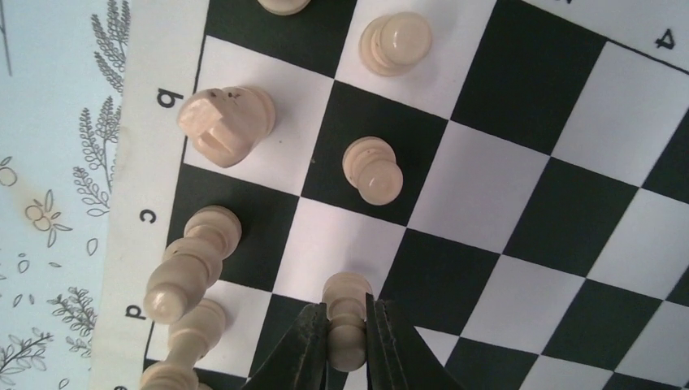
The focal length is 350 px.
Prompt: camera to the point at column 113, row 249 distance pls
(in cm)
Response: About 11.3 cm

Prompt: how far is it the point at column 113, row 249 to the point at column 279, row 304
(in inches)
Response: About 2.3 in

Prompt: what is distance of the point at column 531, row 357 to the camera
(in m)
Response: About 0.140 m

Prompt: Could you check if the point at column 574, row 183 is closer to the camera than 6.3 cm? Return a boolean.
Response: False

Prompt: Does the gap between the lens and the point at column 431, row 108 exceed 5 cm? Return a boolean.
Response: True

